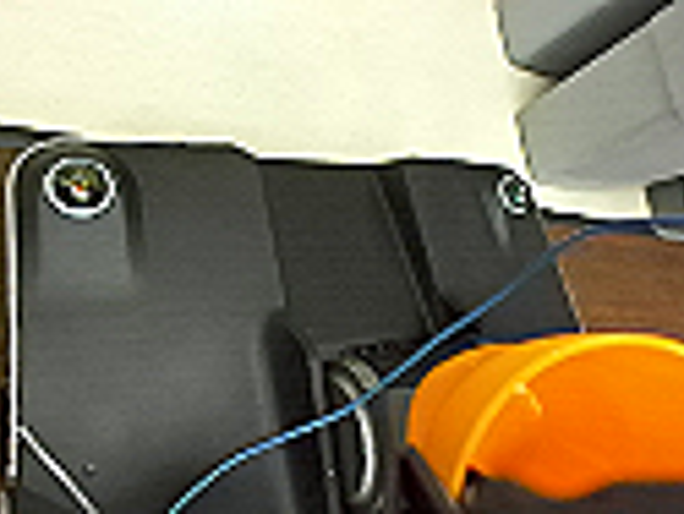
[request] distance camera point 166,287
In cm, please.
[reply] 43.5
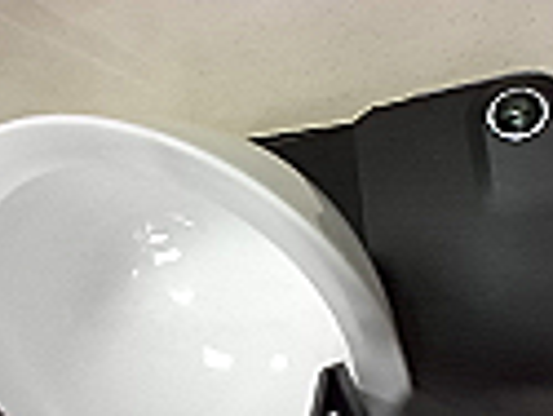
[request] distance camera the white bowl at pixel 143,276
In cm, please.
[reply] 18.7
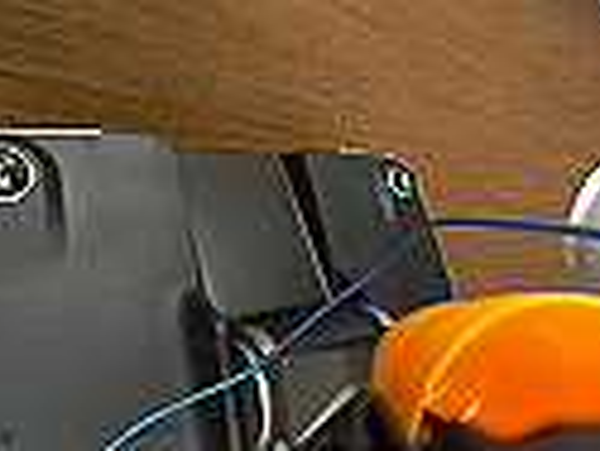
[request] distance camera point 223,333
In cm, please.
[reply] 41.3
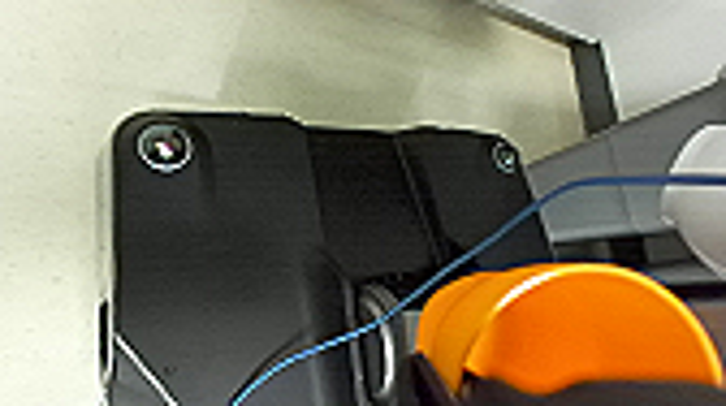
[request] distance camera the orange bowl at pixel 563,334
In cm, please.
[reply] 17.5
